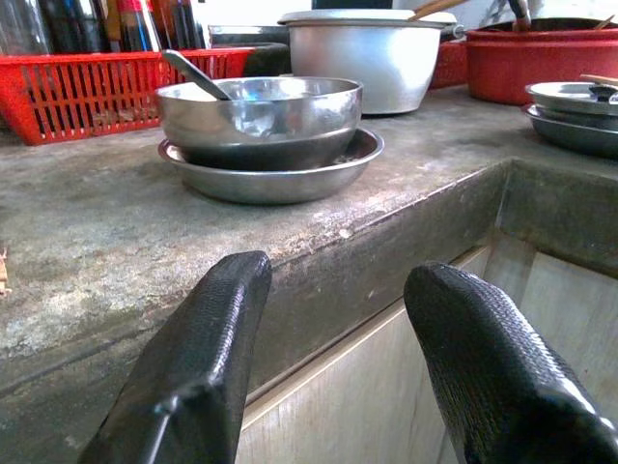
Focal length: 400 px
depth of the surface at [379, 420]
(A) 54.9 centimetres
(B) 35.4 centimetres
(B)
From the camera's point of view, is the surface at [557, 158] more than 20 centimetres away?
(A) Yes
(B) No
(A)
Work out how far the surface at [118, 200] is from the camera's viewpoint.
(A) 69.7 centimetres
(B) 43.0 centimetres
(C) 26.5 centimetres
(C)
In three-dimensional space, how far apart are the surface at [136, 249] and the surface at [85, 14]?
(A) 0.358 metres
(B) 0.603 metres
(A)
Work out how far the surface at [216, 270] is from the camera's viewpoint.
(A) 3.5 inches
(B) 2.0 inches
(A)
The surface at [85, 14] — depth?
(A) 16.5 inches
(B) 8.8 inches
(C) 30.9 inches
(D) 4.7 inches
(A)
